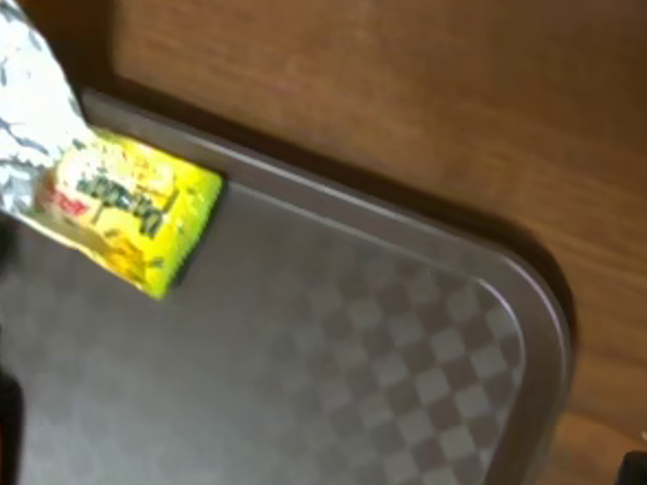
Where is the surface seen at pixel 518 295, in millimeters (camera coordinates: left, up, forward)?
(-77, -21, 293)

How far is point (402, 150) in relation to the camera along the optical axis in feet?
0.996

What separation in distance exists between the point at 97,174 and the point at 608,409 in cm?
23.0

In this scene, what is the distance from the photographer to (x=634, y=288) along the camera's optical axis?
30.0 centimetres

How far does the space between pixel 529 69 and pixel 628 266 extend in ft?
0.295

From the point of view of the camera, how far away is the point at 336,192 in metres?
0.294

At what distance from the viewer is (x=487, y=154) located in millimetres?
303

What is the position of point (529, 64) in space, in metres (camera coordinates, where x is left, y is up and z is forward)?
(-0.084, 0.073, 0.306)

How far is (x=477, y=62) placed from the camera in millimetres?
306

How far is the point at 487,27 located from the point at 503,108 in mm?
35

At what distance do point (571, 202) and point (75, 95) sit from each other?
0.210m

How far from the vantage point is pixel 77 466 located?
0.293m

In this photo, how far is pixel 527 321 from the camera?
11.57 inches

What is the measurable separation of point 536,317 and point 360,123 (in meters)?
0.106

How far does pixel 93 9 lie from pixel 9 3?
0.200ft

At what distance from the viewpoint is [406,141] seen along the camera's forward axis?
0.996ft

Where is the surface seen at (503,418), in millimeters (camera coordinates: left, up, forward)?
(-71, -71, 294)

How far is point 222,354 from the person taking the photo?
0.971 ft
